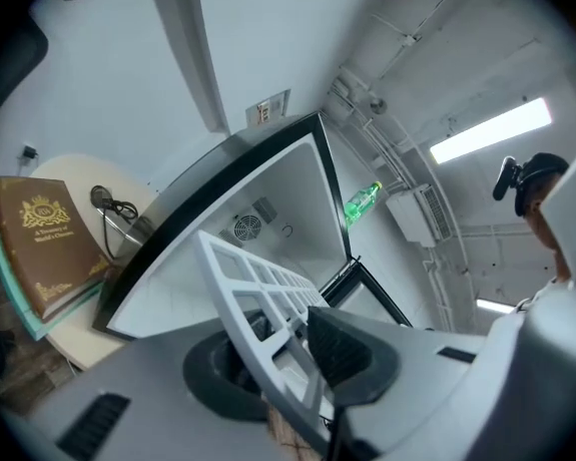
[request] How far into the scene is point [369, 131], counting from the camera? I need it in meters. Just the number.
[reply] 1.8
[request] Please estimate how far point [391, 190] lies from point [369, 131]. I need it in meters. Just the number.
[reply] 1.1
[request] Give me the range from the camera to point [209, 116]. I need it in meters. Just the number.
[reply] 1.1
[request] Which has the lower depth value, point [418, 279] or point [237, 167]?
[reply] point [237, 167]
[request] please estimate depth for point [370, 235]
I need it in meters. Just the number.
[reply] 2.3
